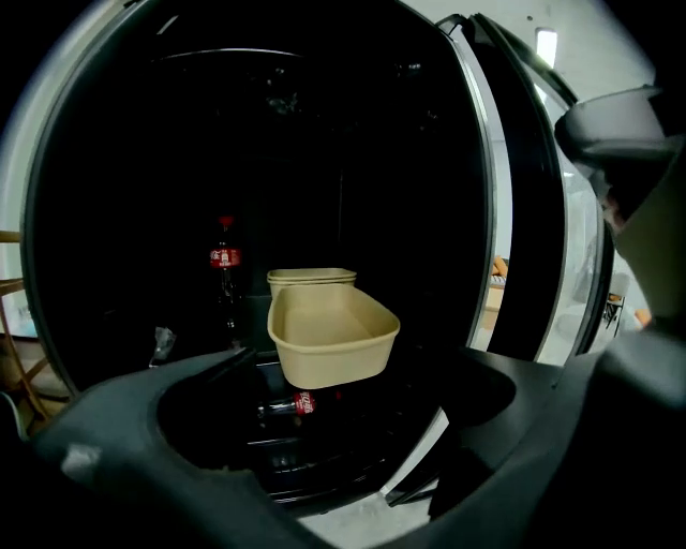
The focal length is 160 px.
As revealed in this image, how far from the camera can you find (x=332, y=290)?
270 mm

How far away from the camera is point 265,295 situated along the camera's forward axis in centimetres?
36.3

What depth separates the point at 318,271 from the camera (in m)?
0.387

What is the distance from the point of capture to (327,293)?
26.8 cm

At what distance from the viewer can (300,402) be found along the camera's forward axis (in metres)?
0.330

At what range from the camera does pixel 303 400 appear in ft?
1.100

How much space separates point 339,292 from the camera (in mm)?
272

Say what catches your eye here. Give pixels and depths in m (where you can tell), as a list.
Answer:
- tan open container (330, 341)
- fridge door (524, 193)
- upright cola bottle (225, 264): 0.243 m
